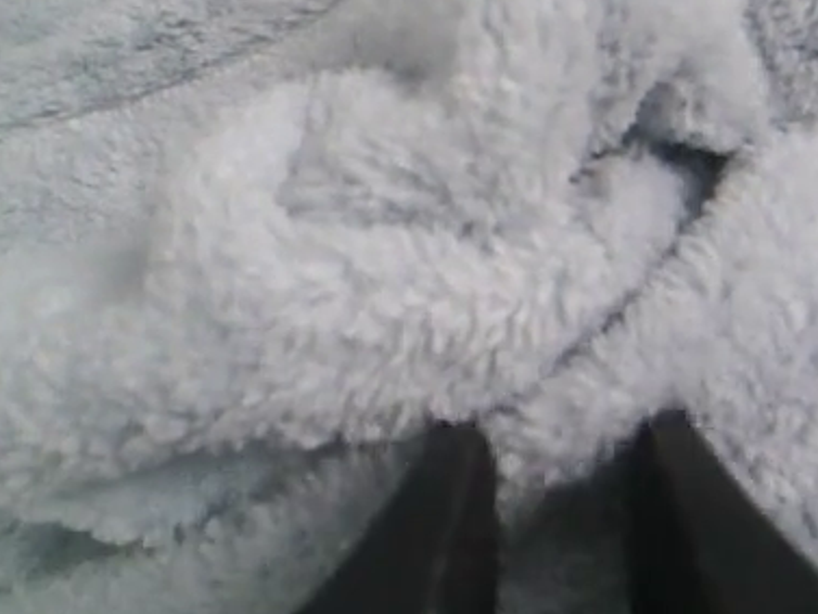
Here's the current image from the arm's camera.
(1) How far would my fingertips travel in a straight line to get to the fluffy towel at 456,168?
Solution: about 4 cm
